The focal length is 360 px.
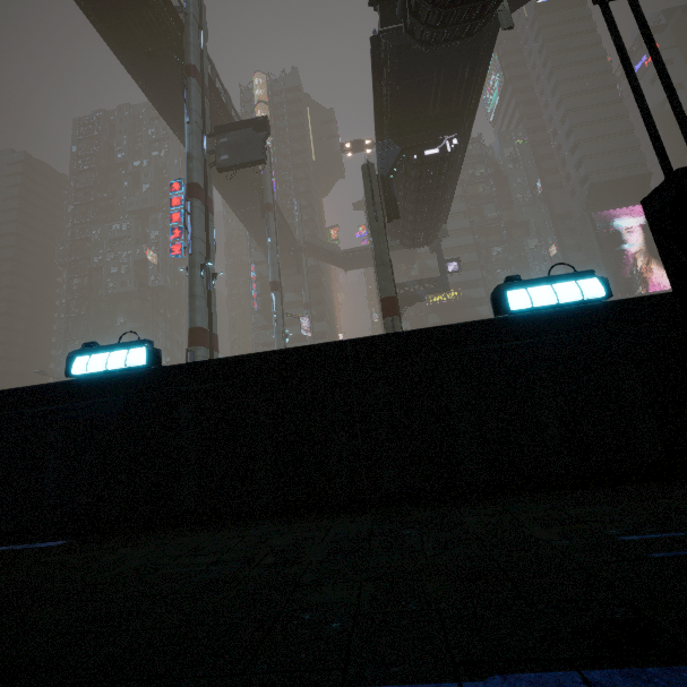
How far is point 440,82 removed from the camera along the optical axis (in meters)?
18.0

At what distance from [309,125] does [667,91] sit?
8276 centimetres

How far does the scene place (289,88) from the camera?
7232 centimetres

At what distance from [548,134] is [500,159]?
9.84 m

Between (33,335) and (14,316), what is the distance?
5430 mm

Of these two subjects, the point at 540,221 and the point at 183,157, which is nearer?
the point at 540,221

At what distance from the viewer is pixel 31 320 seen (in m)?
78.9

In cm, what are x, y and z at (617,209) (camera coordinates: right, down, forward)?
(4923, -2394, 6503)

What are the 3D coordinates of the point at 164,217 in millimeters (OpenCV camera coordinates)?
(-34348, -24092, 69239)

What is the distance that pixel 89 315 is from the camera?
222 feet

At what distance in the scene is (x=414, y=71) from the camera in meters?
17.3

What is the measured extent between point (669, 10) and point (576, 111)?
4359 cm

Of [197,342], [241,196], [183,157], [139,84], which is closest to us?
[197,342]

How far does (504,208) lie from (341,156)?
3489cm

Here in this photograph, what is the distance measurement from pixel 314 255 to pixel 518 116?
154ft

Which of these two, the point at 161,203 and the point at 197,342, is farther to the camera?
the point at 161,203

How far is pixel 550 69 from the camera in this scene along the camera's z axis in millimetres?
61744

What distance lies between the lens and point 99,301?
228 ft

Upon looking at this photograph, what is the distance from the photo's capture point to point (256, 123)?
23.5 metres

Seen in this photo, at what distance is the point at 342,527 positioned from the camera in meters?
3.47

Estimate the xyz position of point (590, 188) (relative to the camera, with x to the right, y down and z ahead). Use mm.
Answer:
(38493, -24129, 56393)

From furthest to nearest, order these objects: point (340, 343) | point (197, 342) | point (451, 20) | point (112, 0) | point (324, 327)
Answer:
point (324, 327) > point (112, 0) > point (197, 342) > point (451, 20) > point (340, 343)

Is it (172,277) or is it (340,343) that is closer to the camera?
(340,343)
